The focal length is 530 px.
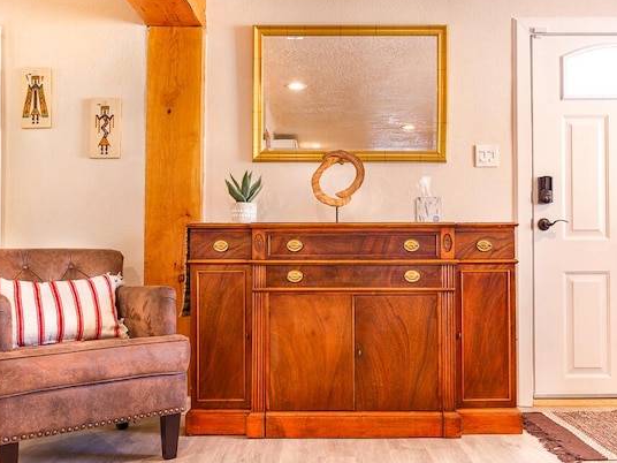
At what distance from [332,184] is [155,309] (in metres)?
1.17

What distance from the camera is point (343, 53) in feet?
9.36

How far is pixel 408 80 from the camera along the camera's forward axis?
2.85 m

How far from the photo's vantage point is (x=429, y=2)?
287cm

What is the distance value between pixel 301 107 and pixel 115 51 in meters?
1.05

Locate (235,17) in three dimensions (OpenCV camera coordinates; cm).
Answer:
(-40, -117, 289)

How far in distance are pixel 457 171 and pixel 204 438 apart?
1847mm

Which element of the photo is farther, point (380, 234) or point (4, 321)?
point (380, 234)

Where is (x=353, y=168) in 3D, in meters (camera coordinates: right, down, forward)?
(0.25, -0.34, 2.89)

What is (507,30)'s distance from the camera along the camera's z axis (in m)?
2.86

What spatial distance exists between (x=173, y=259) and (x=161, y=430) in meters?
0.95

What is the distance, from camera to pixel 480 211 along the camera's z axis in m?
2.84

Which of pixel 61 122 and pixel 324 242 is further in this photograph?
pixel 61 122

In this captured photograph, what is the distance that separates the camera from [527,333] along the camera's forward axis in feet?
9.24

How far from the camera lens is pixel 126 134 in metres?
2.86

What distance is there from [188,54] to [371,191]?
4.01 feet

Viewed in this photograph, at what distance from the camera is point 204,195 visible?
288 cm

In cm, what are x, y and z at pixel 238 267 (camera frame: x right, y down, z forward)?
(-31, 16, 236)

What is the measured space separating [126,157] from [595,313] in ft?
8.77

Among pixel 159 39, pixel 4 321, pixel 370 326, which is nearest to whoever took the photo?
pixel 4 321

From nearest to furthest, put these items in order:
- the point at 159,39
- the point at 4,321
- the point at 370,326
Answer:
the point at 4,321 → the point at 370,326 → the point at 159,39

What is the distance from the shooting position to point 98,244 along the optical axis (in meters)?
2.85

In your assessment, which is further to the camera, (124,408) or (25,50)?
(25,50)
